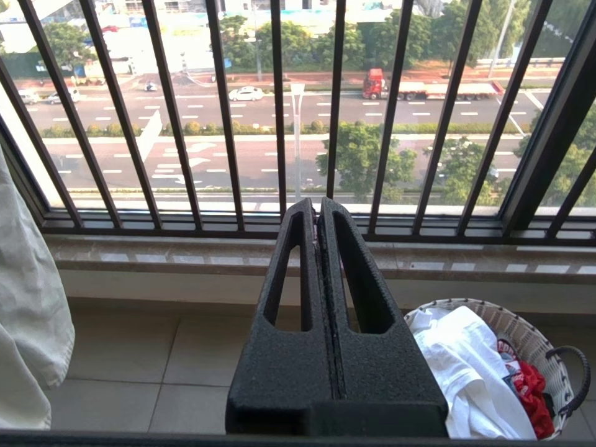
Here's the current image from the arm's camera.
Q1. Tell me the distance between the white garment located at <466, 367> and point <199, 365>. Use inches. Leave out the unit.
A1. 32.1

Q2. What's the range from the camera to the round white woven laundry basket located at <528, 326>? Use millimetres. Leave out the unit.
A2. 981

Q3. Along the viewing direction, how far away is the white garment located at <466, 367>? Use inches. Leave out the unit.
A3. 33.7

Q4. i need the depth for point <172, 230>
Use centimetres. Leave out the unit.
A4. 125.3

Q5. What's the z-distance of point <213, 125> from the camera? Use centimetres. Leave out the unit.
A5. 104.7

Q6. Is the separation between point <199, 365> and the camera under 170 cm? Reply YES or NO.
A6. YES.

